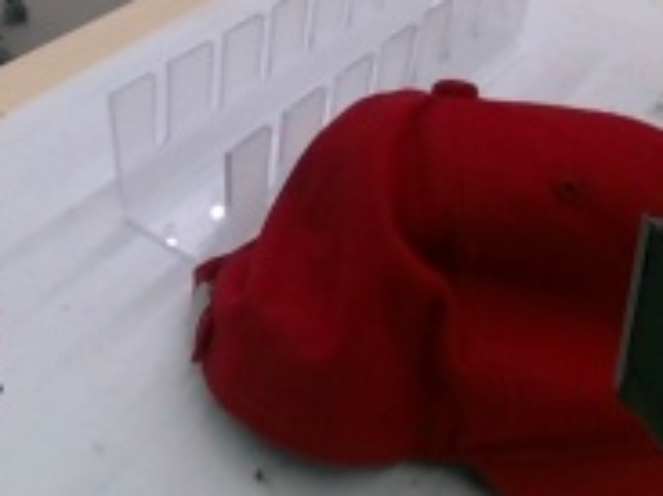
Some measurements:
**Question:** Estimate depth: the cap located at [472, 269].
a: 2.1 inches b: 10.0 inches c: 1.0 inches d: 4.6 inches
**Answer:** b

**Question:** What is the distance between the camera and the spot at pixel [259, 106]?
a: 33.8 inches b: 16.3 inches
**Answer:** b

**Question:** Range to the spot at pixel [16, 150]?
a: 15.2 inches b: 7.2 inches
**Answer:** a

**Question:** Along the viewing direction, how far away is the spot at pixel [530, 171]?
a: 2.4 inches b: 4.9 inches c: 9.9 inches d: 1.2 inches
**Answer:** c

